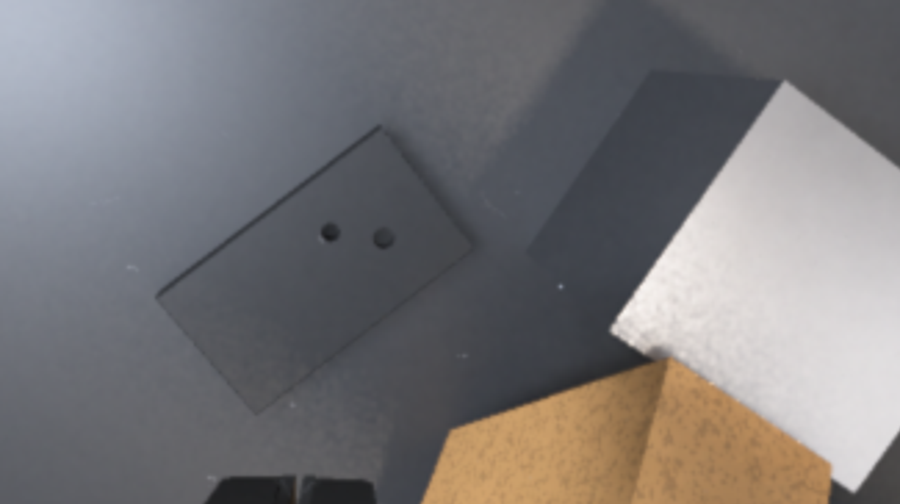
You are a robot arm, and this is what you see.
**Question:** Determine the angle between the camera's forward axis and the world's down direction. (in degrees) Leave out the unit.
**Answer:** 16

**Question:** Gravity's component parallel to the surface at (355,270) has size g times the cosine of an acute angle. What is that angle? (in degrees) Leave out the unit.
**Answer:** 90

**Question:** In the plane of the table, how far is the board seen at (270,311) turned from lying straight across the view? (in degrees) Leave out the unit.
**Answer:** 36

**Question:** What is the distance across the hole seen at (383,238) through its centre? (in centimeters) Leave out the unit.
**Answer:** 0.7

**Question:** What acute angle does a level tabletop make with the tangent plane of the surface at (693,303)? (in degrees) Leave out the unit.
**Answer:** 0

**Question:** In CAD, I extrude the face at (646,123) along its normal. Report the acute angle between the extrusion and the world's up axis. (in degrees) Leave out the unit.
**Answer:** 90

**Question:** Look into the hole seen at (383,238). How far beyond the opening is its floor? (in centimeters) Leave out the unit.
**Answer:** 0.6

